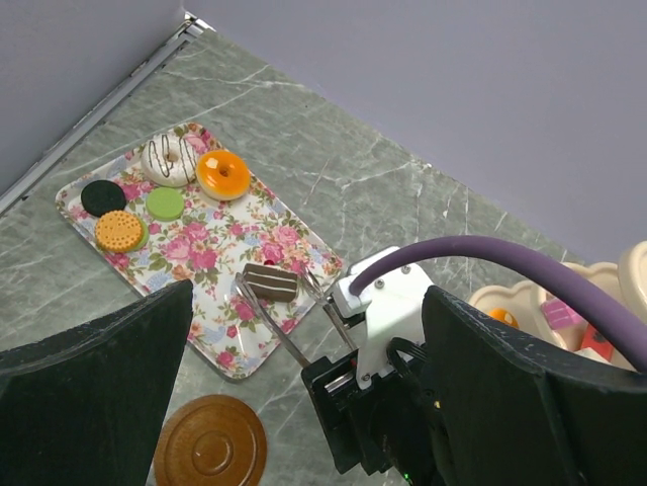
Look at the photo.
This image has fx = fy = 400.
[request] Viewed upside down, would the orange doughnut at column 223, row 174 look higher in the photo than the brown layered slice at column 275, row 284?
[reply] no
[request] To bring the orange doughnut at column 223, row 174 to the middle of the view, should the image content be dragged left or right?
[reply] right
